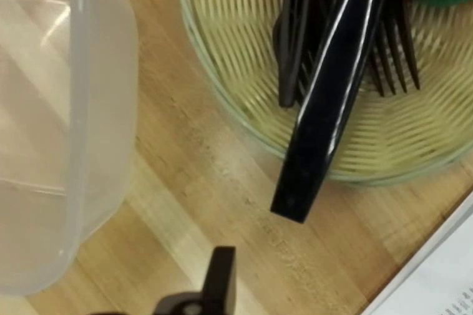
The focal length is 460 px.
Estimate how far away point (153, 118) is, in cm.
26.8
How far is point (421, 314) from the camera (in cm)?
25.4
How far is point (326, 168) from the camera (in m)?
0.192
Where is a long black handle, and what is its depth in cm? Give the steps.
Pixel: (347, 45)
Opposite edges: (306, 96), (350, 110)
Size in pixels = √((350 - 306)² + (110 - 96)²) = 46 px
Actual size ≈ 1.9 cm
Depth = focal length × actual size / size in pixels = 460 × 1.9 / 46 = 19.0 cm
